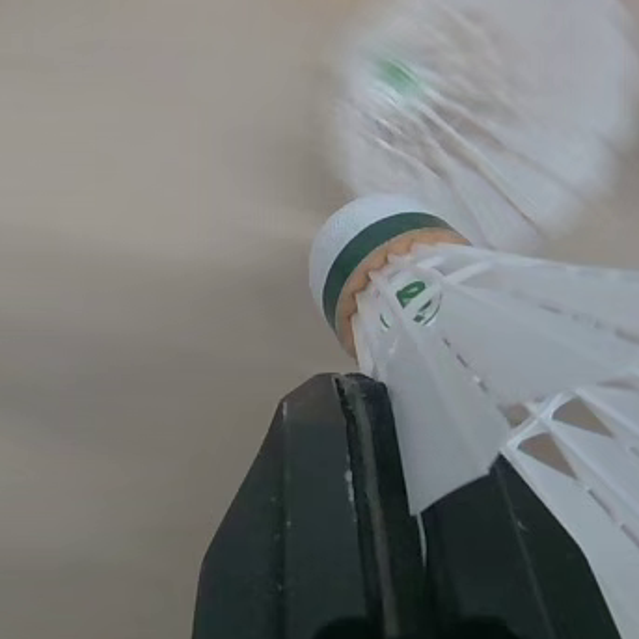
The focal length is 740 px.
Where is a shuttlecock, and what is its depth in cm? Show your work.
Pixel: (487, 90)
Edge pixels: (359, 31), (626, 137)
Apparent size = √((626 − 359)² + (137 − 31)²) = 287 px
Physical size ≈ 7.2 cm
Depth = focal length × physical size / apparent size = 740 × 7.2 / 287 = 18.6 cm
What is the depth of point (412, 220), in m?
0.12
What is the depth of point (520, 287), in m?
0.10
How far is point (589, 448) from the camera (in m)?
0.10
